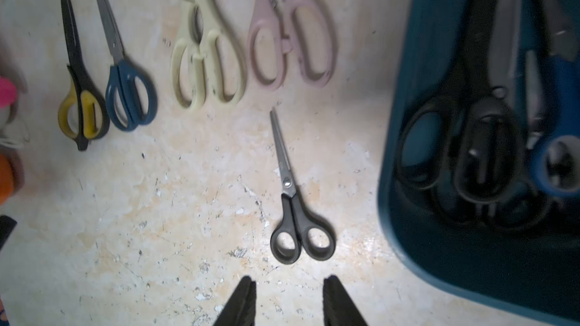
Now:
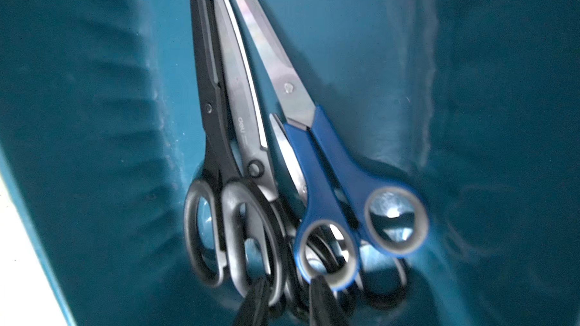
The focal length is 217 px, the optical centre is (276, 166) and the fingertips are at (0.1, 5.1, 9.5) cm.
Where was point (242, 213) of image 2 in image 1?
[479, 125]
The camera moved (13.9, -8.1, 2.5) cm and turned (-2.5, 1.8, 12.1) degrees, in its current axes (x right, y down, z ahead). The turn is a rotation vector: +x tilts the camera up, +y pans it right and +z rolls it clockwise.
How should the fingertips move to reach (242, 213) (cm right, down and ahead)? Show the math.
In image 1: (479, 125)
Lens distortion: small
Corrected for the turn = (479, 125) rotated by (2.5, -1.8, -12.1) degrees = (455, 76)
Parallax in x = 455 - 242 = 213 px
Pixels from centre = 455 - 276 = 179 px
Depth = (focal length · move right - pixels from centre · move ahead) / parallax = (217 · 13.9 - 179 · 2.5) / 213 = (3016.3 - 447.5) / 213 = 2568.8 / 213 = 12.1 cm
Right of the camera = (x - centre x) · depth / focal length = (242 - 276) · 12.1 / 217 = -1.9 cm
Down from the camera = (y - centre y) · depth / focal length = (213 - 166) · 12.1 / 217 = 2.6 cm
From the fingertips = (right, down, depth) - fingertips = (-1.9, 2.6, 12.1) - (0.1, 5.1, 9.5) = (-2.0, -2.5, 2.6) cm
Between the fingers? no
